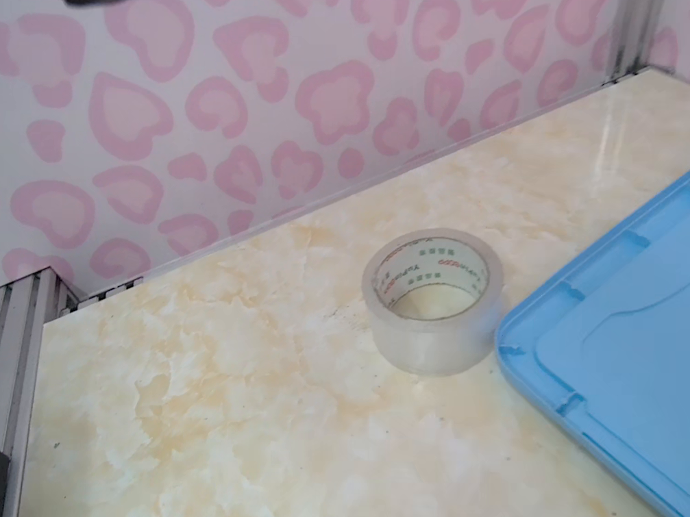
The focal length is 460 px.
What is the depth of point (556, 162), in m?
0.452
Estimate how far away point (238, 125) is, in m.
0.483
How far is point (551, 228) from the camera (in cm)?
39.5
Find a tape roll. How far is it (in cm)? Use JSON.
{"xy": [426, 345], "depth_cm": 30.3}
